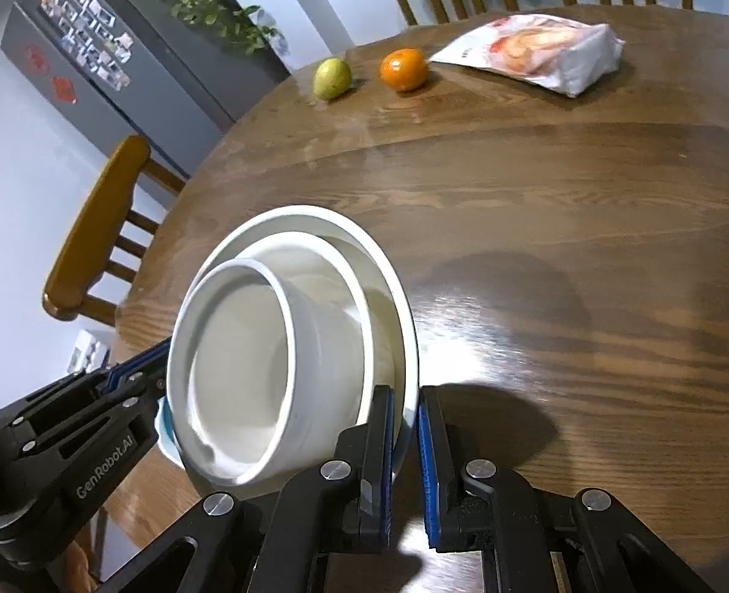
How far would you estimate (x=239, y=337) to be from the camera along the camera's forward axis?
16.7cm

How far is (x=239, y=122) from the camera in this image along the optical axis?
674 mm

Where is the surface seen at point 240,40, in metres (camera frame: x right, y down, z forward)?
(-0.500, -0.979, 1.157)

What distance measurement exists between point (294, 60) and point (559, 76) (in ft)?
4.60

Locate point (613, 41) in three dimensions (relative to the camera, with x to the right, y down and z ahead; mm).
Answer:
(251, -269, 261)

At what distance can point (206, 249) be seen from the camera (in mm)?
474

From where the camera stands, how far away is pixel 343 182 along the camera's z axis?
1.301ft

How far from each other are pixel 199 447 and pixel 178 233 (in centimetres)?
49.5

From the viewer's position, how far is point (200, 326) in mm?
163

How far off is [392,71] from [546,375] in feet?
1.28

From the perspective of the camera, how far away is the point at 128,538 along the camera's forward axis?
30.7cm

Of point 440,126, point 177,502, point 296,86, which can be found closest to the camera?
point 177,502

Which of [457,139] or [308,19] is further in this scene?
[308,19]

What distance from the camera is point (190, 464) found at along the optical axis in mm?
136

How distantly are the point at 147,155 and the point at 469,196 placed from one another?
72.5 centimetres

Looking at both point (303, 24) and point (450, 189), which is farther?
point (303, 24)

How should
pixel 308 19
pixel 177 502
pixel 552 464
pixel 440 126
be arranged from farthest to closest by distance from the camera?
pixel 308 19 > pixel 440 126 > pixel 177 502 > pixel 552 464

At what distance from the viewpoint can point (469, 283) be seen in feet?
0.88

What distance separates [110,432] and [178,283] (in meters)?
0.41

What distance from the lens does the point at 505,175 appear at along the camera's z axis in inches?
11.74

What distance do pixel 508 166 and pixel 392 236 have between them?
122mm

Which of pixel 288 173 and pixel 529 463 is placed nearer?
pixel 529 463

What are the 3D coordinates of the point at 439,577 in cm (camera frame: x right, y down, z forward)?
(4.1, 17.0, 17.9)
